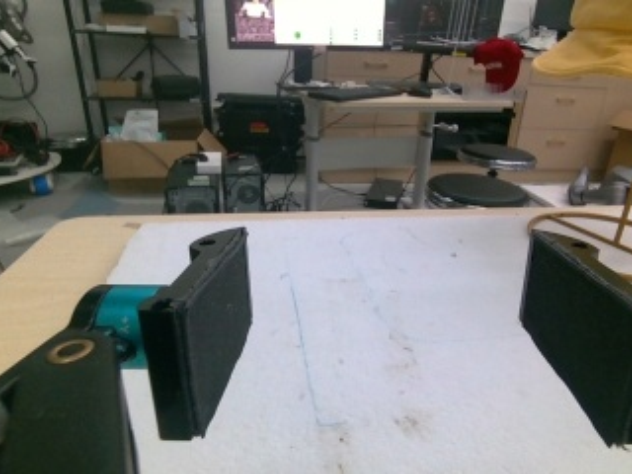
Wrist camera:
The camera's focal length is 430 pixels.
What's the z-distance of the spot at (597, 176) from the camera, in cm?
Estimated at 289.0 cm.
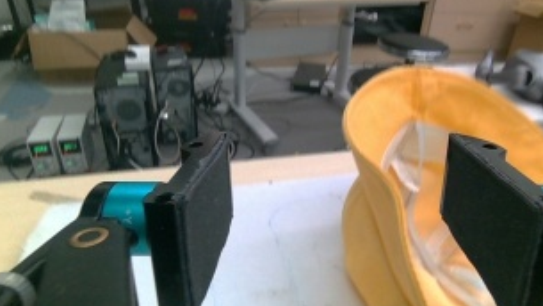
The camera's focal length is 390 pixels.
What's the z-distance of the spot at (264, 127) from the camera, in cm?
Estimated at 177.2 cm.
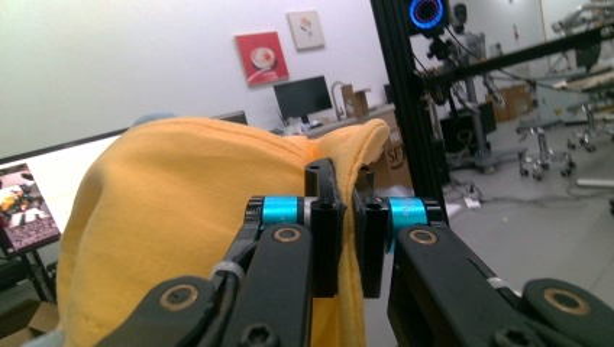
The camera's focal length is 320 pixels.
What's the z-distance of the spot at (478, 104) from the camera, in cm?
Estimated at 351.6 cm.
